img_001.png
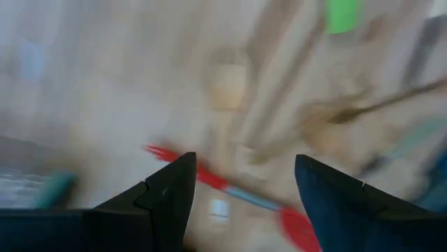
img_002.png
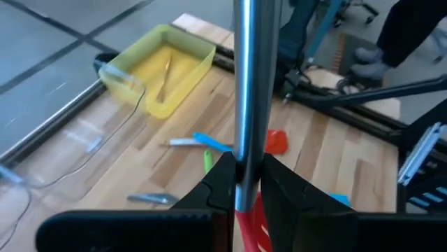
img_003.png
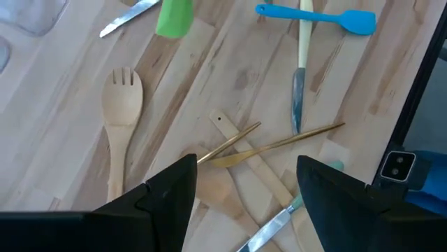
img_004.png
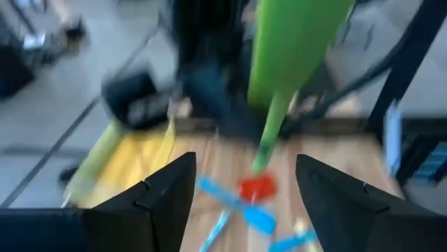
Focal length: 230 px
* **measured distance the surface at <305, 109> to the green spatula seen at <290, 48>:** 63.7 cm
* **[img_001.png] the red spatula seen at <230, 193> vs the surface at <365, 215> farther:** the red spatula seen at <230, 193>
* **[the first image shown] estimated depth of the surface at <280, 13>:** 28.4 cm
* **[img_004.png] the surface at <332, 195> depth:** 7.6 cm
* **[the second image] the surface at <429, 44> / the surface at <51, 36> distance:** 376.9 cm
